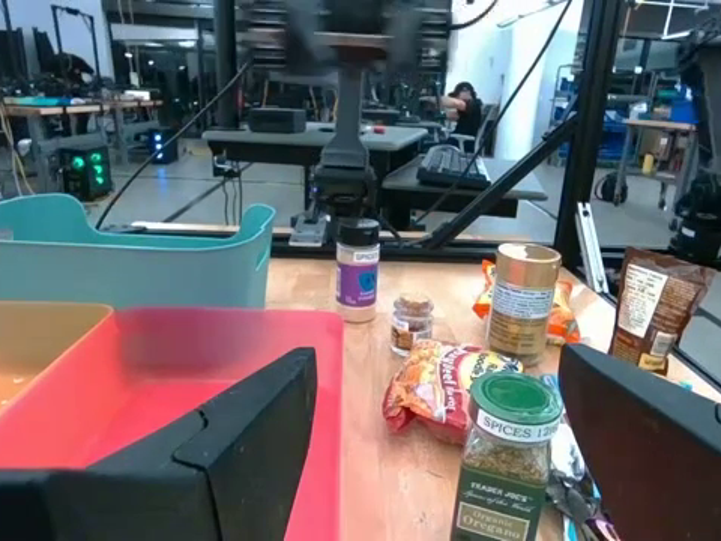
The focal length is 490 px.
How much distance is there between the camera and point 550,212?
0.83 metres

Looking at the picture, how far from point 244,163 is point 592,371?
3.786ft

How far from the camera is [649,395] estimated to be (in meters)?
0.07

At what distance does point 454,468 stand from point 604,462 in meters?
0.27

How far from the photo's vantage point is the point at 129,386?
410 millimetres

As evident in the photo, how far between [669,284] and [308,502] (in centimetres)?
26.3

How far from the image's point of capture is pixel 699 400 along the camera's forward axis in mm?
71

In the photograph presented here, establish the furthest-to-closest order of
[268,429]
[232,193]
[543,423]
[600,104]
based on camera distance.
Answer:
[232,193] → [600,104] → [543,423] → [268,429]

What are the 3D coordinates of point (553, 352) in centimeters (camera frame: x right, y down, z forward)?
(20.1, 8.5, 49.3)

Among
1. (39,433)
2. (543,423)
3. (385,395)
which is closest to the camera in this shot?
(543,423)

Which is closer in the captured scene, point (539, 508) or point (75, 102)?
point (539, 508)

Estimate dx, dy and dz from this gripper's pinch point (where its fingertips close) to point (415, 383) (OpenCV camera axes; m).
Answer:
(0.025, 0.065, 0.254)

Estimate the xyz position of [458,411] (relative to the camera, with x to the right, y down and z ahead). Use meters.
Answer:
(0.070, 0.099, 0.338)

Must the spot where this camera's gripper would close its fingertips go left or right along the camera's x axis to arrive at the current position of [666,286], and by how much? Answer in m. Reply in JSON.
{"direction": "right", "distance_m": 0.175}

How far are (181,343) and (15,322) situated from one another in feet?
0.42

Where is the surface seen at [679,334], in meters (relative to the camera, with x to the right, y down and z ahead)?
(0.211, 0.042, 0.307)

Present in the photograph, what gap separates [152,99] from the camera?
16.741 feet

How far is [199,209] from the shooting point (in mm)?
4022

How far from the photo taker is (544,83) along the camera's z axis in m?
4.45

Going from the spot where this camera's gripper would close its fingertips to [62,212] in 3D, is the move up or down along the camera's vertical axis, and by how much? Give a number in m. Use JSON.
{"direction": "up", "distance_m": 0.084}

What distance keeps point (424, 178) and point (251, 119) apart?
444mm

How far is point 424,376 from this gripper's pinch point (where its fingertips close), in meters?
0.27

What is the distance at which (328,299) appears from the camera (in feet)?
1.99

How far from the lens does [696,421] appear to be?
0.213ft

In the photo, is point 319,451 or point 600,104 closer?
point 319,451

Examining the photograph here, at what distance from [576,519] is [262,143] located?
995mm

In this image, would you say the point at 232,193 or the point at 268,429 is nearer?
the point at 268,429
